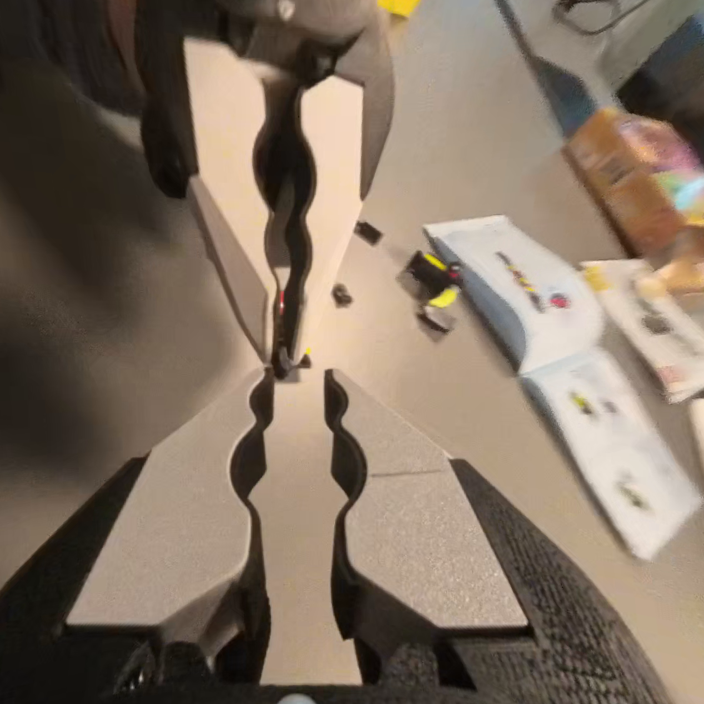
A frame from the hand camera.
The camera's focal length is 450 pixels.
> Tell me which of pixel (448,339) and pixel (294,408) sits nearer to the lens.
pixel (294,408)
> Identify whichever of pixel (384,535) and pixel (323,154) lies farther from the camera.
pixel (323,154)
> Find which of pixel (512,213) and pixel (199,85) lies farther from the camera.
pixel (512,213)
> If you stretched a string from pixel (448,339) straight to pixel (199,85), how long would it be, in cm?
21.0cm
> Give me the range from the camera to pixel (607,267). Report lengths in cm.
46.2cm
> what is distance between pixel (384,535) and pixel (294,408)
Report lengths in cm.
15.6cm
